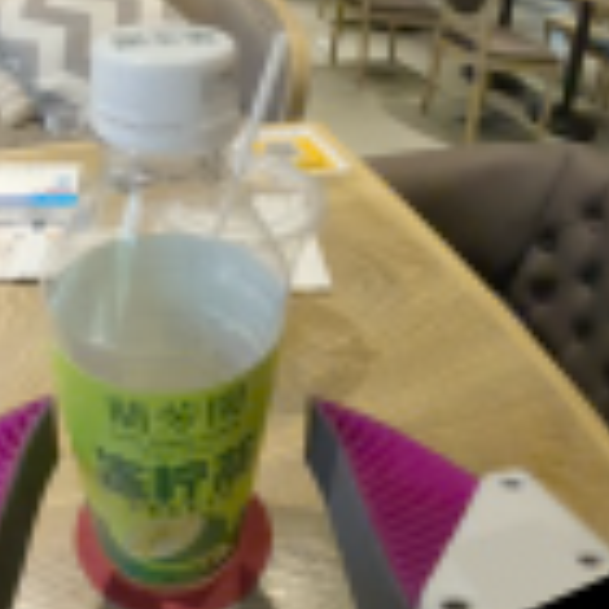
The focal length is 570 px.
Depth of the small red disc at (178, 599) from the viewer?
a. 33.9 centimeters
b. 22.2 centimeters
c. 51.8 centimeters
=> b
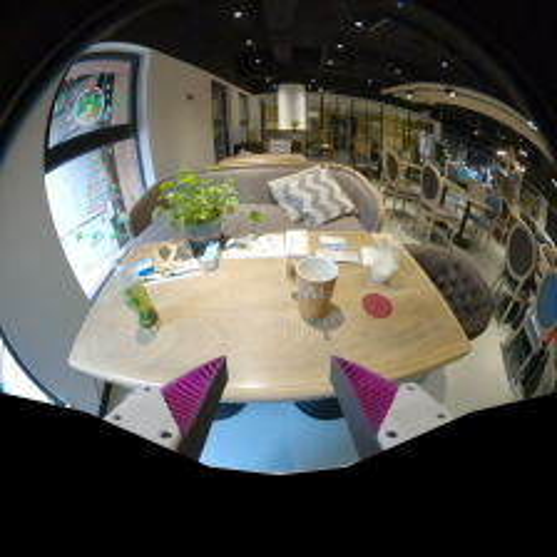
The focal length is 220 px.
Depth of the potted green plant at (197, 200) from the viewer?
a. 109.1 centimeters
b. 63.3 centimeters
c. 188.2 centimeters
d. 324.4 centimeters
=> b
